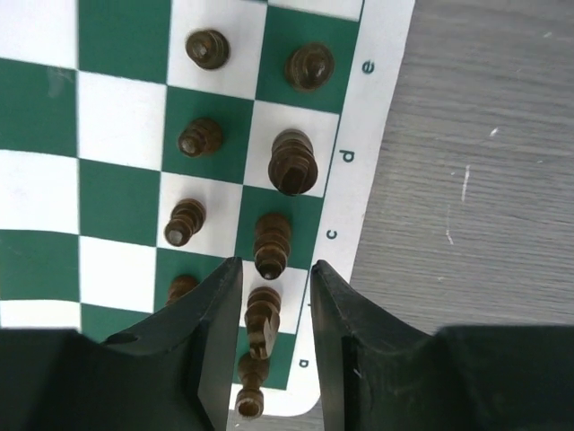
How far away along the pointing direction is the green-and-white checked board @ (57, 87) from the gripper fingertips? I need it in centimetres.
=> About 6.4 centimetres, forward only.
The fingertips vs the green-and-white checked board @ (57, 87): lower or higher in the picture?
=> In the picture, the fingertips appear lower than the green-and-white checked board @ (57, 87).
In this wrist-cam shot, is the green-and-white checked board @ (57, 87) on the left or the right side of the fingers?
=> Easy: left.
